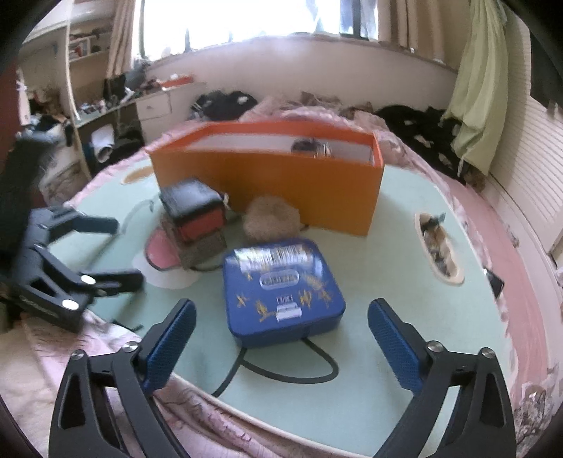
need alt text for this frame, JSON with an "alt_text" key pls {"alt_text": "Wrist camera view of black gripper fingers in front of a pale green surface holding a blue rounded container and a large orange box, in a cluttered room."}
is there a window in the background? Yes, there's a bright window at the top of the frame.
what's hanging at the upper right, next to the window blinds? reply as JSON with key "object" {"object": "pale green curtain or cloth"}
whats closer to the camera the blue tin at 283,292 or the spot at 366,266 The blue tin at 283,292
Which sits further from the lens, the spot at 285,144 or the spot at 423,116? The spot at 423,116
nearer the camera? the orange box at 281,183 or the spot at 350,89 The orange box at 281,183
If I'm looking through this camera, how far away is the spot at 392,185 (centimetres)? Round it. About 26 centimeters
